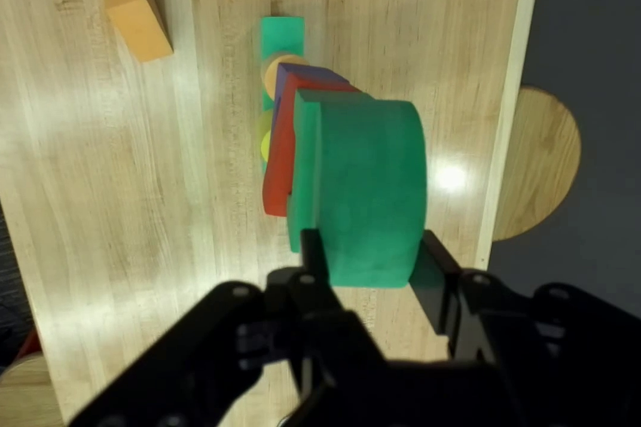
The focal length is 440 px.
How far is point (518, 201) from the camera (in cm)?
96.1
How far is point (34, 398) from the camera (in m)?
0.993
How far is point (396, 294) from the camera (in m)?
0.624
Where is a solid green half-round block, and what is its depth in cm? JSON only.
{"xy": [366, 165], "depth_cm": 15.8}
